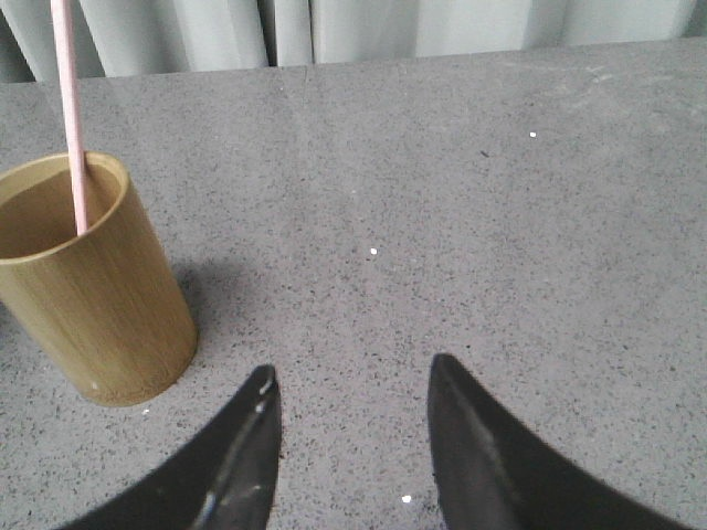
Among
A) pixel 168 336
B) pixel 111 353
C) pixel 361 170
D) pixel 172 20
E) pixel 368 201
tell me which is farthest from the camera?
pixel 172 20

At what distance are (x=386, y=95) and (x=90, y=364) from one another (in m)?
0.39

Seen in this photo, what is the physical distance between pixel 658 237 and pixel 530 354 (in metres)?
0.15

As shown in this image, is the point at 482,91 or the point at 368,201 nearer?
the point at 368,201

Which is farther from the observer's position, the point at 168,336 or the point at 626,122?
the point at 626,122

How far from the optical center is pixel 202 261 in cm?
41.1

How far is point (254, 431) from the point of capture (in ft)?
0.28

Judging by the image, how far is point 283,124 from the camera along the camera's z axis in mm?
538

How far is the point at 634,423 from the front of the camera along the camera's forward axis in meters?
0.30

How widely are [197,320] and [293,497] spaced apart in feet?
0.46

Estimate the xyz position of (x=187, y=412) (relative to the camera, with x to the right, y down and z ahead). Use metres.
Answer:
(-0.096, 0.094, 0.322)

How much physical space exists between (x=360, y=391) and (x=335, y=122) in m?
0.30

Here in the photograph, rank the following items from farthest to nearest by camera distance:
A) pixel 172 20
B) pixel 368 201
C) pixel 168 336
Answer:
pixel 172 20 → pixel 368 201 → pixel 168 336

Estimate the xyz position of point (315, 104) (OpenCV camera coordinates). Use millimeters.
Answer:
(-36, -152, 561)

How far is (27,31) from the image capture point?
60.4 cm

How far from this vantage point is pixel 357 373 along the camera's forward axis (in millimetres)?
334

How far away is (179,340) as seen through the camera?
32.4 cm

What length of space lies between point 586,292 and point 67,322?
312 millimetres

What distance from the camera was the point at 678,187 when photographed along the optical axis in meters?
0.44

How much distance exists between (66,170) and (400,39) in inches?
17.55

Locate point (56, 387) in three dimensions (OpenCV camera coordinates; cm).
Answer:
(-18.2, 8.4, 34.0)

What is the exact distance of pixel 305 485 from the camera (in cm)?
28.9

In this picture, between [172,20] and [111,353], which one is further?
[172,20]
